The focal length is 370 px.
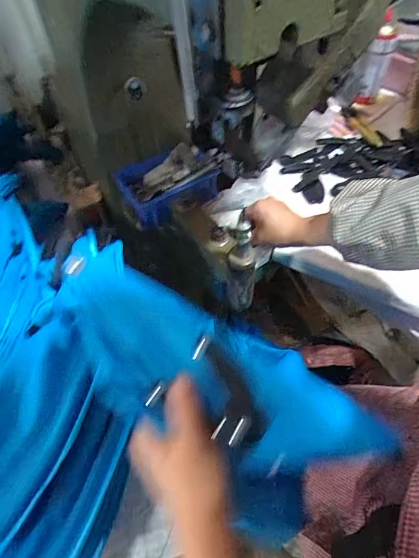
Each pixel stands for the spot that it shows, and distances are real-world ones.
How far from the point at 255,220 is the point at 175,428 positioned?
346mm

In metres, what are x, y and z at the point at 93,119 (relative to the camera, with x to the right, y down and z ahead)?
(-0.183, -0.251, 0.580)

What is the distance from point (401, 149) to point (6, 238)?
29.59 inches

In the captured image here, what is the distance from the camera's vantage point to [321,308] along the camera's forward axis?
49.64 inches

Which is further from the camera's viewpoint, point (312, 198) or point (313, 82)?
point (312, 198)

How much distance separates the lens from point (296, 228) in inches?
20.37

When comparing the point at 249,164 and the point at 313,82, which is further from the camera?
the point at 249,164

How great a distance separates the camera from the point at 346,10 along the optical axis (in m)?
0.26

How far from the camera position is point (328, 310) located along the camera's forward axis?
4.077ft

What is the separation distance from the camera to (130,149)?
65.3cm

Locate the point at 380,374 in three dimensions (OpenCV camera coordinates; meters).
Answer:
(0.531, 0.298, 1.148)

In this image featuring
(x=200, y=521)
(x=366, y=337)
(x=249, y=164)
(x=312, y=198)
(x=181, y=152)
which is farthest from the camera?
(x=366, y=337)

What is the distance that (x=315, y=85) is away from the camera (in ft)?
1.00

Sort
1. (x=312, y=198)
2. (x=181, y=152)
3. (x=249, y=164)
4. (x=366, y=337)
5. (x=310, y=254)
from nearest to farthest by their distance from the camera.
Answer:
(x=249, y=164) < (x=181, y=152) < (x=310, y=254) < (x=312, y=198) < (x=366, y=337)

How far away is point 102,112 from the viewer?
56.1 centimetres

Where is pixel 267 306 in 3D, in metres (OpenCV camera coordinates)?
(0.200, 0.095, 1.266)

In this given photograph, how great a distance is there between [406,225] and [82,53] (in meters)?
0.42

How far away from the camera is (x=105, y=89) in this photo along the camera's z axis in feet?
1.67

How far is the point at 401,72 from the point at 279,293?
0.70 meters

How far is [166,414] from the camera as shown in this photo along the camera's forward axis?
27.8 cm

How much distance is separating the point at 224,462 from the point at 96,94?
1.634 feet

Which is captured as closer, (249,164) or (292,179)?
(249,164)

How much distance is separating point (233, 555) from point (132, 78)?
20.08 inches
